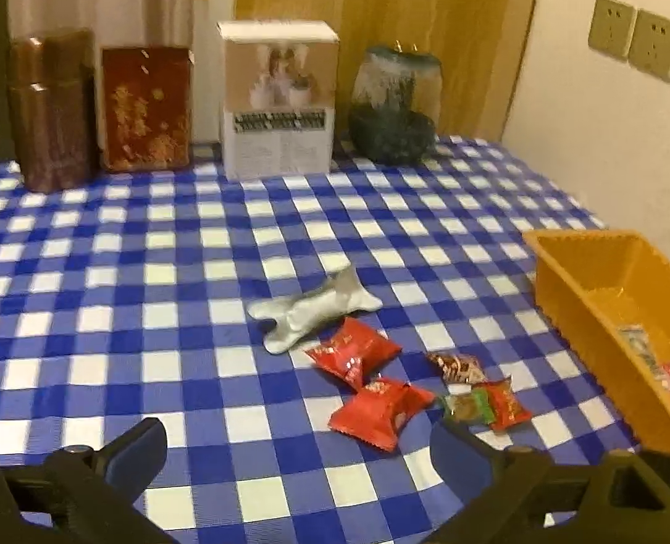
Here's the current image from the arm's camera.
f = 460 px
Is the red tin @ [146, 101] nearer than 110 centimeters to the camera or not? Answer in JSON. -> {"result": true}
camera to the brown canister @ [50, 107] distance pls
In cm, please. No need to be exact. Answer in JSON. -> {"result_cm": 43}
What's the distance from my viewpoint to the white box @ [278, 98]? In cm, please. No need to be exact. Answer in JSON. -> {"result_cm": 51}
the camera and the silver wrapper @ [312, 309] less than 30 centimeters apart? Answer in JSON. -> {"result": false}
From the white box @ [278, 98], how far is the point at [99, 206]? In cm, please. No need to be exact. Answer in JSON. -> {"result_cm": 24}
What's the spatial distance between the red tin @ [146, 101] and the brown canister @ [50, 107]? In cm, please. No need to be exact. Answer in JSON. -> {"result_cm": 12}
